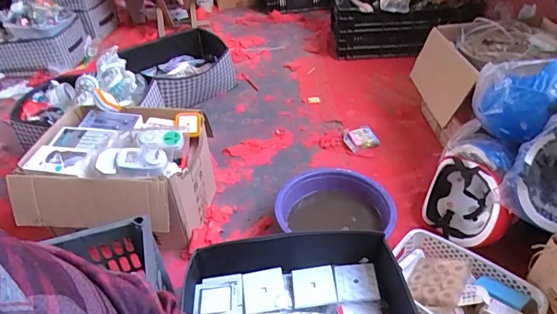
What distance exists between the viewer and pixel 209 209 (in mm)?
1176

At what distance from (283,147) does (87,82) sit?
693 millimetres

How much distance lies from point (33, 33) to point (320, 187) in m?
1.836

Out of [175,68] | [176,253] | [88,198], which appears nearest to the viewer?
[88,198]

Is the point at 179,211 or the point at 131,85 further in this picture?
the point at 131,85

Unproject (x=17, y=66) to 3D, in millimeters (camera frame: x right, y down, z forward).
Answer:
(-1371, -477, 2154)

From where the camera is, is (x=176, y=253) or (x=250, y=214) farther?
(x=250, y=214)

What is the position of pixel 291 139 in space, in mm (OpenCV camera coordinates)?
(47, -62, 1484)

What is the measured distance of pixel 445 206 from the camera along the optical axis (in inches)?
43.69

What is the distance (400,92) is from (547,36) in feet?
1.642

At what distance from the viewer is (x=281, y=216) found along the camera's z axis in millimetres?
1054

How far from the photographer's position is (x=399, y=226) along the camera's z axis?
3.816ft

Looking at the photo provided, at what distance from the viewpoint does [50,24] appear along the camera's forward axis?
2127 mm

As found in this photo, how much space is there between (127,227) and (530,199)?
850mm

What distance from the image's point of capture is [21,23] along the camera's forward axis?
2180 mm

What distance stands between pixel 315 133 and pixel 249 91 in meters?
0.419

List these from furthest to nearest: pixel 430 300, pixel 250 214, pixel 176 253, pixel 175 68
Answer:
pixel 175 68 > pixel 250 214 > pixel 176 253 > pixel 430 300

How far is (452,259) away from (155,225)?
2.221 feet

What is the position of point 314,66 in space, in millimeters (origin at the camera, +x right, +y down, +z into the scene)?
(164, -411, 1866)

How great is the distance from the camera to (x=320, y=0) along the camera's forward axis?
92.14 inches

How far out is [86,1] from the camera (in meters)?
2.570

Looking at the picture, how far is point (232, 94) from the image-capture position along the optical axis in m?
1.784

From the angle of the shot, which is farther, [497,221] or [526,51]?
[526,51]
